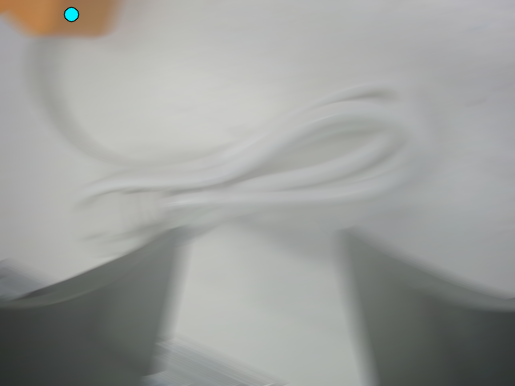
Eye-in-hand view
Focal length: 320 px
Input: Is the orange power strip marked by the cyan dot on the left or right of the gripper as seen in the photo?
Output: Left
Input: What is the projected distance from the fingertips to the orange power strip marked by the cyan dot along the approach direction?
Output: ~1.9 inches
